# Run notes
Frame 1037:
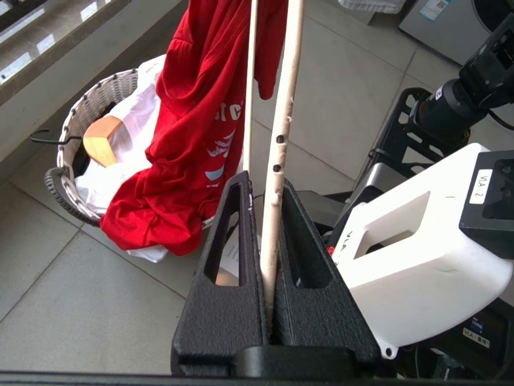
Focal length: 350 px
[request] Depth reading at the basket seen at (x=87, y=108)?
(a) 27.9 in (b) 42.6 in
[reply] a
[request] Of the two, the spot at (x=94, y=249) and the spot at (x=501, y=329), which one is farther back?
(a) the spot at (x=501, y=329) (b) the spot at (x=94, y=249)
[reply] b
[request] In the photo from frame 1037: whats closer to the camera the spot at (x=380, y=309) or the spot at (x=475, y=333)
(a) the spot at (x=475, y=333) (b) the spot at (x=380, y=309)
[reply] b
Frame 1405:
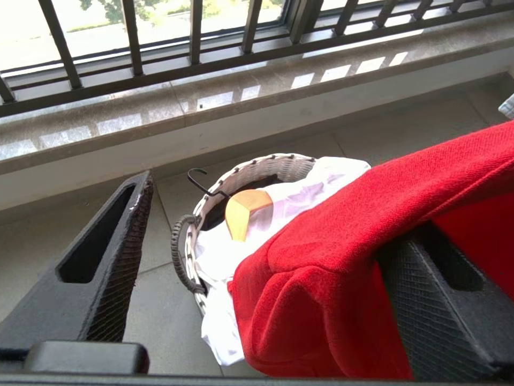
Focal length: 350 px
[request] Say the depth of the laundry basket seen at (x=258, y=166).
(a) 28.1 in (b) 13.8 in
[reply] a
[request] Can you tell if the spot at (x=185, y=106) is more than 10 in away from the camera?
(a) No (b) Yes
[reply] b
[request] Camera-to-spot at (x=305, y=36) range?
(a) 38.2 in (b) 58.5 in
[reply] a
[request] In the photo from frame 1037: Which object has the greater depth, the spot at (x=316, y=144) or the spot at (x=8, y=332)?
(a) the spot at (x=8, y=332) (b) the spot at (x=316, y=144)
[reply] b
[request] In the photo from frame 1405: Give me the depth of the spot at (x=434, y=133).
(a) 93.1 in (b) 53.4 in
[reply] b
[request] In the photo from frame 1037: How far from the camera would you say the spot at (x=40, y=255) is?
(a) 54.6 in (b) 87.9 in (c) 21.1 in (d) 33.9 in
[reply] d
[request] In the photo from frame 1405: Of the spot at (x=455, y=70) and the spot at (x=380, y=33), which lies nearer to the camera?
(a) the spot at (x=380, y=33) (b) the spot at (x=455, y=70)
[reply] a
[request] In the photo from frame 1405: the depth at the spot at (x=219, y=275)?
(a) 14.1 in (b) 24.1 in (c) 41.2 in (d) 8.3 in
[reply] b
